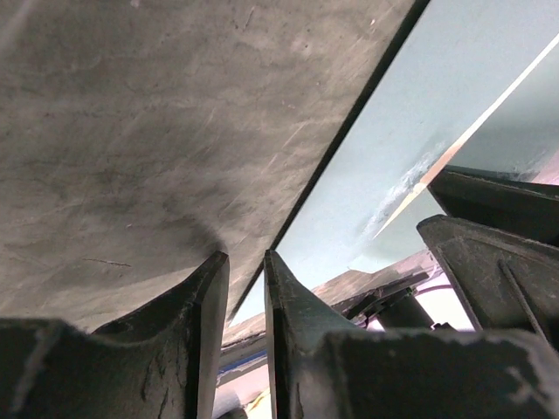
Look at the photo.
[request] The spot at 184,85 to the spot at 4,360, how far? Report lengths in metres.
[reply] around 0.060 m
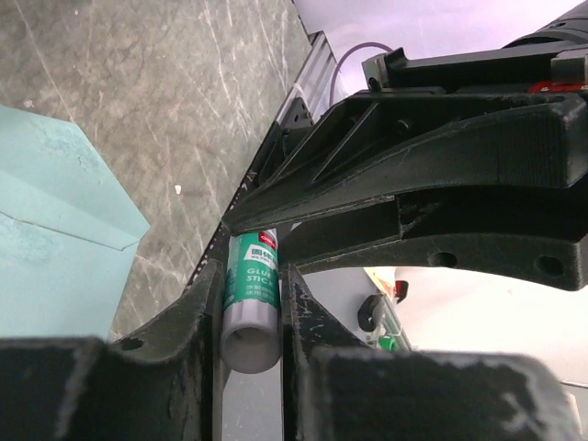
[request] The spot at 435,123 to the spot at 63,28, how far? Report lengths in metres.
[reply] around 0.326 m
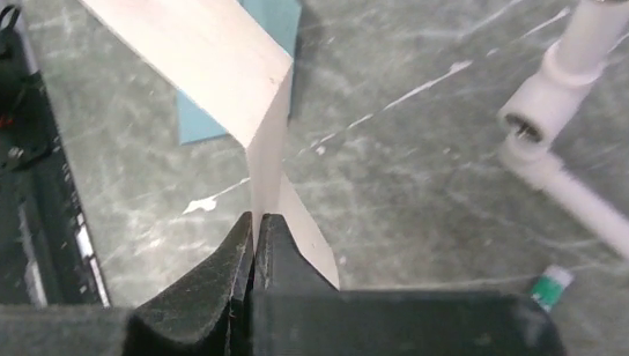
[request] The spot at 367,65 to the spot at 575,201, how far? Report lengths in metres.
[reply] around 0.236 m
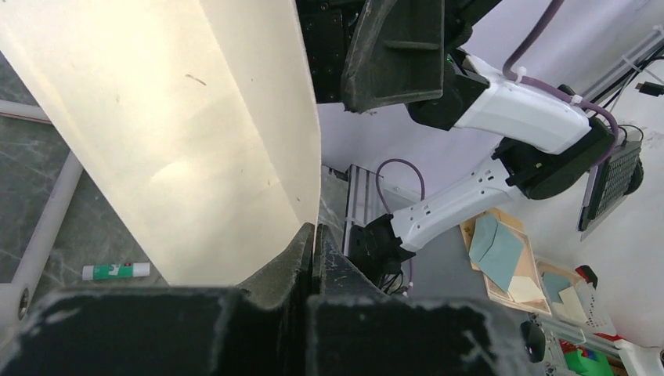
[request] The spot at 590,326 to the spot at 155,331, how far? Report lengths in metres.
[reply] around 1.797 m
